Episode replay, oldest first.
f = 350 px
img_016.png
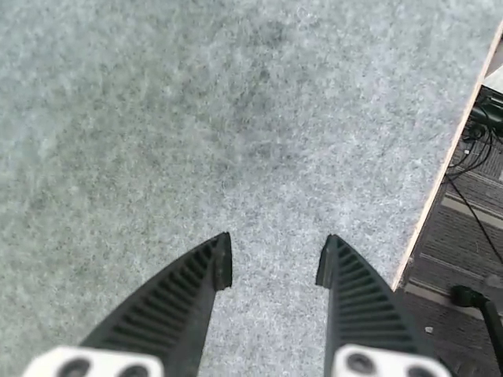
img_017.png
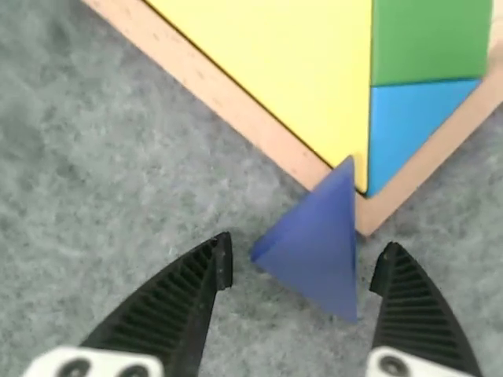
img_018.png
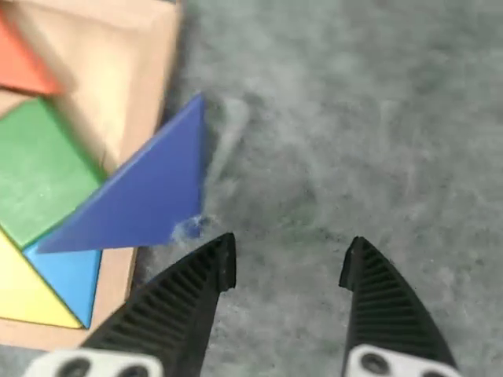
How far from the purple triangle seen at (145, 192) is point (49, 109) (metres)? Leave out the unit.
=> 0.040
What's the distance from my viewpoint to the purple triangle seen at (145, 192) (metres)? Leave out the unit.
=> 0.116
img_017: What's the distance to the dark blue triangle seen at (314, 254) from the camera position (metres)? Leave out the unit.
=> 0.114
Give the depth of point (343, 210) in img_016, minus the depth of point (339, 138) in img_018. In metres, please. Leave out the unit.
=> 0.039
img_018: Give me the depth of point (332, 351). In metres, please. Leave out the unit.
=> 0.148
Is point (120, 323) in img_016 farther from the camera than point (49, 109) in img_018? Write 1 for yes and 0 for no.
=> 0
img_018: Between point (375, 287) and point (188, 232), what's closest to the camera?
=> point (375, 287)
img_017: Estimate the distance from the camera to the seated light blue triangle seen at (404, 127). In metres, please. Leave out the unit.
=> 0.108
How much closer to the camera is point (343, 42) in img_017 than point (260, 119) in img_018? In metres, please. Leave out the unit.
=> 0.027
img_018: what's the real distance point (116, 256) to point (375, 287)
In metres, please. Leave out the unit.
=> 0.084
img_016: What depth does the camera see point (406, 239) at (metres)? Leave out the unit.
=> 0.174
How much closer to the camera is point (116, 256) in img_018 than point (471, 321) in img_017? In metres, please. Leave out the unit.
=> 0.027
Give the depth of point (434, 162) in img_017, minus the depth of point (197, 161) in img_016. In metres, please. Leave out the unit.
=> -0.052
